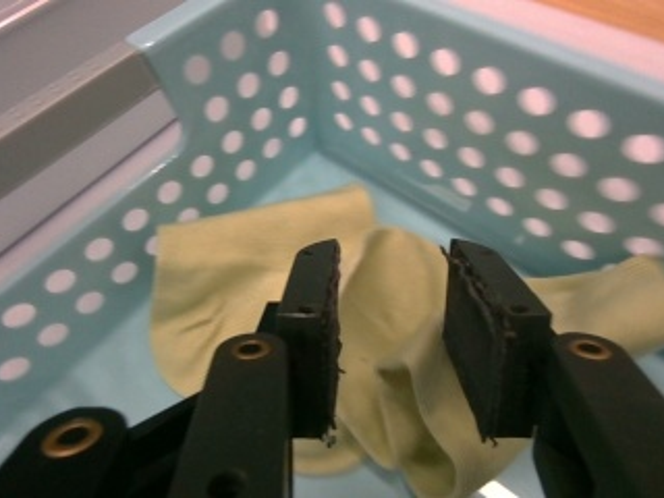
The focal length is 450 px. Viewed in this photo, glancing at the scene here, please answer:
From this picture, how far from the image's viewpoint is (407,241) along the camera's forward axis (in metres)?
0.14

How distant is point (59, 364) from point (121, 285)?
34 mm

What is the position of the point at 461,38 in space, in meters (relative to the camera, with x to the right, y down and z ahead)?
(0.037, -0.059, 0.125)

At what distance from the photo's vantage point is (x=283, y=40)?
0.537 ft

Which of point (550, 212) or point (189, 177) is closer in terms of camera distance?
point (550, 212)

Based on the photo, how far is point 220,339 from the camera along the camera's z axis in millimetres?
162

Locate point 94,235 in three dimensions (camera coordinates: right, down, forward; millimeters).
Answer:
(-77, -4, 150)

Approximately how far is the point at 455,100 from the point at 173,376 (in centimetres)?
13.3

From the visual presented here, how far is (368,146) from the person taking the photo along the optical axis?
0.19 m

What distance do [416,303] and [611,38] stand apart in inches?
8.12

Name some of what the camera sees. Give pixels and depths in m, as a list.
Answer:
- yellow cloth (231, 281): 0.161 m
- blue basket (584, 135): 0.117 m

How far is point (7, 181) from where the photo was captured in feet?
0.41

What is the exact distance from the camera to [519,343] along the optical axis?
0.07m

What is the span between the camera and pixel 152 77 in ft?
0.45

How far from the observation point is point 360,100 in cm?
17.4

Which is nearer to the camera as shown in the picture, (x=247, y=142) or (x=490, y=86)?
(x=490, y=86)

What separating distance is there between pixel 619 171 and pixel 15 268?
0.575 ft

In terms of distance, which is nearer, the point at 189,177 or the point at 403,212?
the point at 189,177
